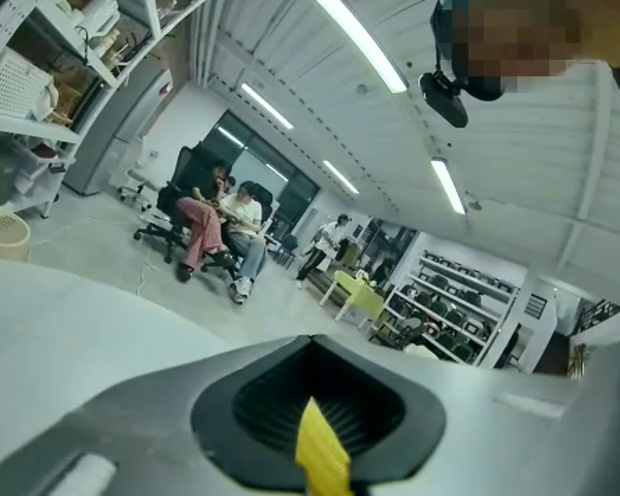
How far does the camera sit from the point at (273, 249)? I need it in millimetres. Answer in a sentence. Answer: From the viewpoint of this photo, the point at (273, 249) is 4419 mm away.
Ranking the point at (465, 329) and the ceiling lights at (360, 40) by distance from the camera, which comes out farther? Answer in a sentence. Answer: Out of the point at (465, 329) and the ceiling lights at (360, 40), the one further from the camera is the point at (465, 329).
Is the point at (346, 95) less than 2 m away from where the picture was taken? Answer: No.
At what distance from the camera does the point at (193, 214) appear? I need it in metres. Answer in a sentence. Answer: In this image, the depth of the point at (193, 214) is roughly 1.581 m.
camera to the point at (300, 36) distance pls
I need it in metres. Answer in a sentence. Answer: Relative to the camera, the point at (300, 36) sits at a depth of 1.752 m.
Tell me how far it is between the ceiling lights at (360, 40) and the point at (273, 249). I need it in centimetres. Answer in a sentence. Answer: The ceiling lights at (360, 40) and the point at (273, 249) sit about 382.3 cm from each other.
